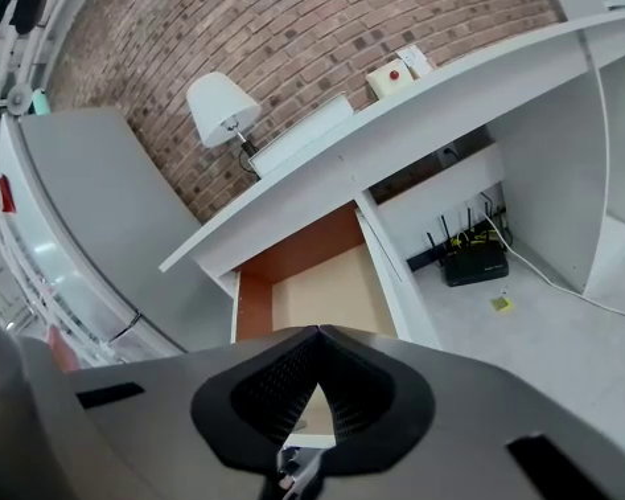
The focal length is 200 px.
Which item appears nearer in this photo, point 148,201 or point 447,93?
point 447,93

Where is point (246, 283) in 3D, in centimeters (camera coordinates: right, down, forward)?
(-13.4, 6.9, 39.7)

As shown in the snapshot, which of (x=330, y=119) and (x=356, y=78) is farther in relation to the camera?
(x=356, y=78)

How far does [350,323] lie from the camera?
32.0 centimetres

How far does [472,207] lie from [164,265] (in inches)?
37.61

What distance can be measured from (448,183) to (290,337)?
0.71m

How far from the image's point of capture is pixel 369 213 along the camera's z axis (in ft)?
0.85

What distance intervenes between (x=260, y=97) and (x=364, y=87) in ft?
1.22

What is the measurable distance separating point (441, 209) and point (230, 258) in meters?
0.68

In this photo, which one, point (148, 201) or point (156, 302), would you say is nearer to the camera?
point (156, 302)

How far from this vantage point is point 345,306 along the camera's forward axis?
0.34 metres

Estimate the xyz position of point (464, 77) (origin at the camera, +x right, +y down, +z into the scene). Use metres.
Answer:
(0.168, -0.188, 0.136)

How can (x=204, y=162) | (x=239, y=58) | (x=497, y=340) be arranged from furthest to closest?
(x=204, y=162) → (x=239, y=58) → (x=497, y=340)

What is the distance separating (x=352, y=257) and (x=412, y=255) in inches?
21.71

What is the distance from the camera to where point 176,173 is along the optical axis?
77.5cm

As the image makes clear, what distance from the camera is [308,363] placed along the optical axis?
102 mm

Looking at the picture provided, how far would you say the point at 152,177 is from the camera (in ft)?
2.19

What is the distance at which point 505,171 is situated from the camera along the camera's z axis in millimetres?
480

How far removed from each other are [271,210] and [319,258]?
0.16m

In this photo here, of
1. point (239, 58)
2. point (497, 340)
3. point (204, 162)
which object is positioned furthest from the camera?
point (204, 162)

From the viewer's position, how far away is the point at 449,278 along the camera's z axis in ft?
2.19

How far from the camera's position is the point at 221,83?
406 millimetres

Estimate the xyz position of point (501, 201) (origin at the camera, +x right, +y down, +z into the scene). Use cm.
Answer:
(76.1, -17.4, 59.1)
